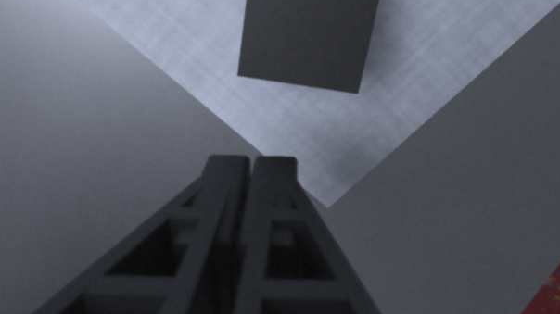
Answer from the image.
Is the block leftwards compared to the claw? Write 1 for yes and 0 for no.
0

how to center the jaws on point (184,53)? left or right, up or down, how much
Left by 2.9 cm and up by 1.7 cm

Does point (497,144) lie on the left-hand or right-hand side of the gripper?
Right

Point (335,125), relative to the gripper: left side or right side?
Right

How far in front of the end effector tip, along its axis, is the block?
2.7 cm

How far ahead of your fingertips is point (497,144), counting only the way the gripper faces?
6.2 cm

